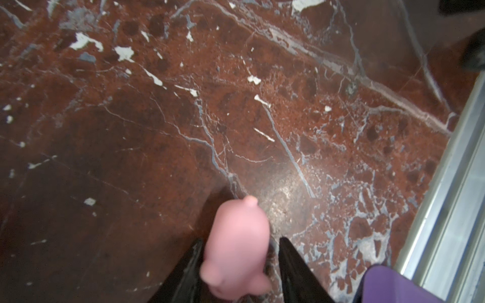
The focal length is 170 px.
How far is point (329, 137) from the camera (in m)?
0.119
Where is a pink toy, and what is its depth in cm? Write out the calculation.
Location: (238, 241)
Endpoints: (204, 248), (268, 247)
Size in pixels = √((268 - 204)² + (248 - 247)²) = 64 px
True size ≈ 3.1 cm
Depth = focal length × true size / size in pixels = 170 × 3.1 / 64 = 8.2 cm
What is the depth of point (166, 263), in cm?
9.5
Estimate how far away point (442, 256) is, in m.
0.121
